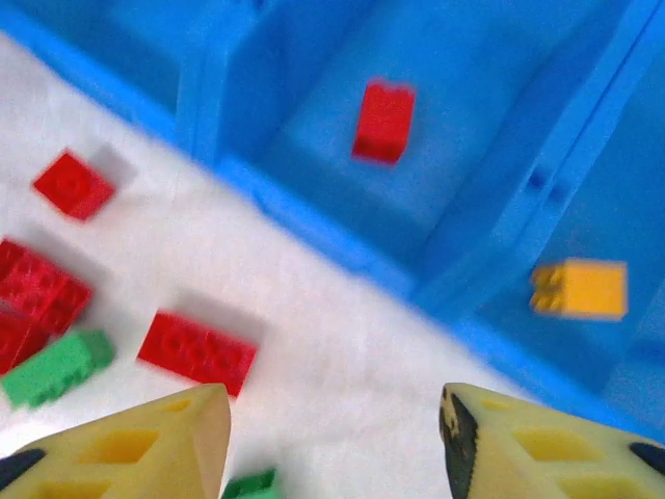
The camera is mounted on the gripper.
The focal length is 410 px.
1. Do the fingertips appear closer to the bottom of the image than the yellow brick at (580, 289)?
yes
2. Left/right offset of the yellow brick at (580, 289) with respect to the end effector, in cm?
right: 15.1 cm
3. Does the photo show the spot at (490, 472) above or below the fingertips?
below
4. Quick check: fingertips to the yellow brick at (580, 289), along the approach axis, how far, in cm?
14.3 cm
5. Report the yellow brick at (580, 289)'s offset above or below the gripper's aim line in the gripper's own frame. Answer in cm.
down: 5.7 cm
